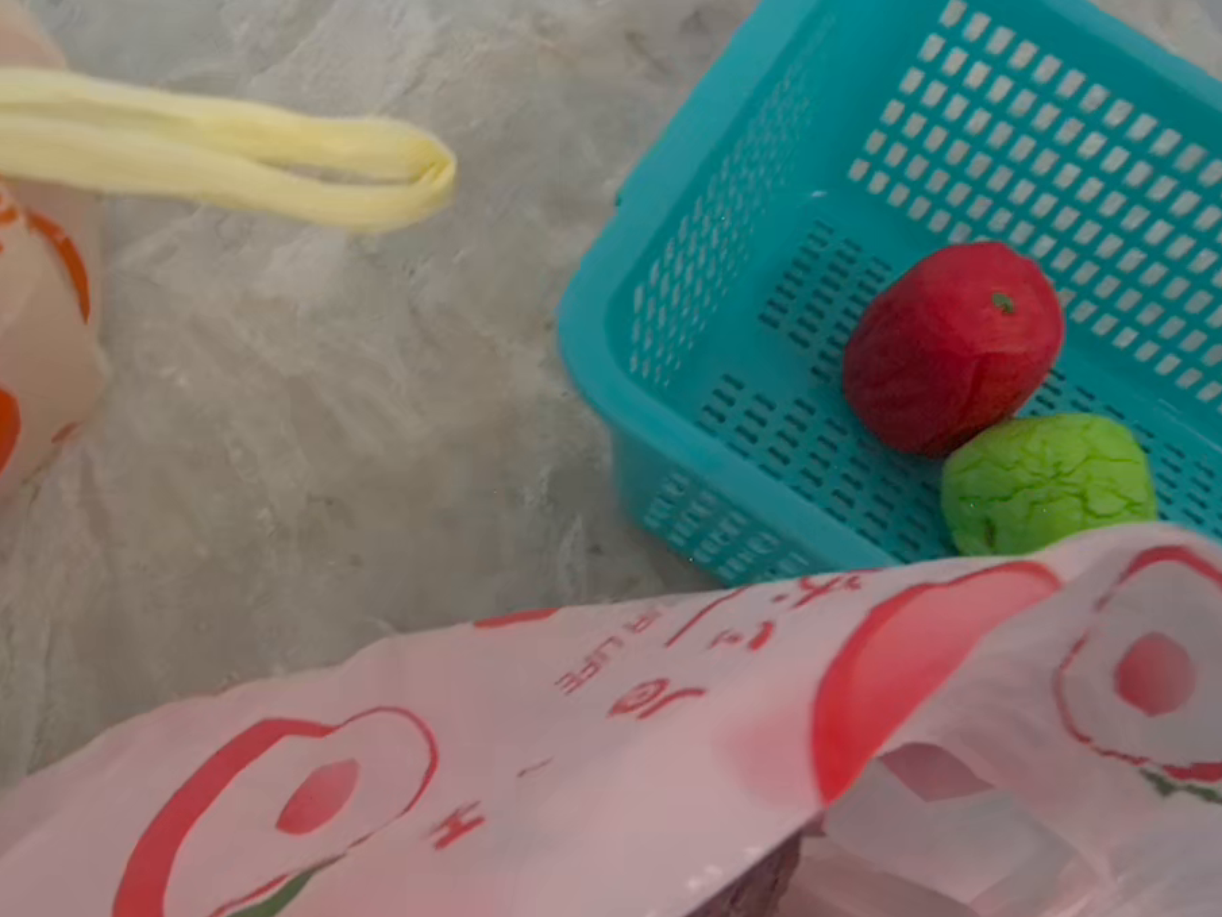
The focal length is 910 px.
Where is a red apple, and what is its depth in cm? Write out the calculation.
Location: (953, 341)
Edge pixels: (898, 281), (1008, 416)
Size in pixels = √((1008 - 898)² + (416 - 281)²) = 174 px
Physical size ≈ 6.2 cm
Distance from the camera = focal length · physical size / size in pixels = 910 · 6.2 / 174 = 32.4 cm
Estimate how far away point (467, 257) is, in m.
0.369
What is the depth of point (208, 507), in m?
0.310
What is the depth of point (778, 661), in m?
0.140
